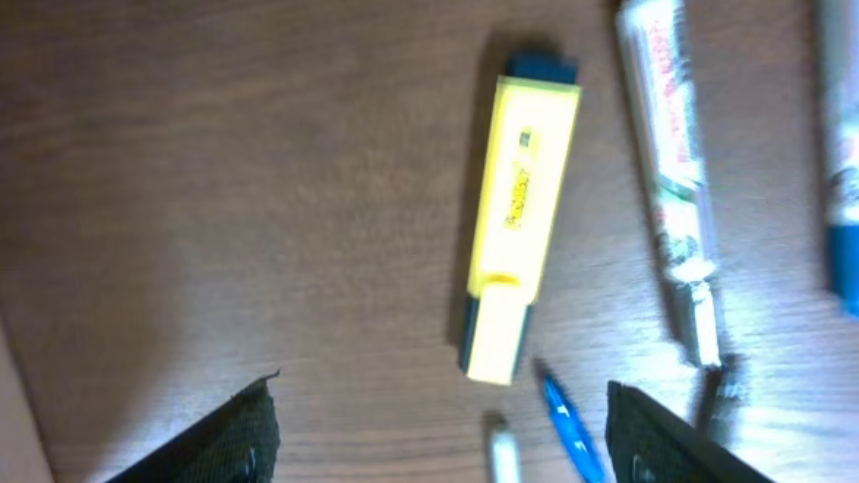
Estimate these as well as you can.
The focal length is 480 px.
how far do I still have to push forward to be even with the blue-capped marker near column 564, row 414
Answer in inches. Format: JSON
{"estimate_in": 3.0}
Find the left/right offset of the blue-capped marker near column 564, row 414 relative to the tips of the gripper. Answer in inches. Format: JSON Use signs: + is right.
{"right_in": 1.9}
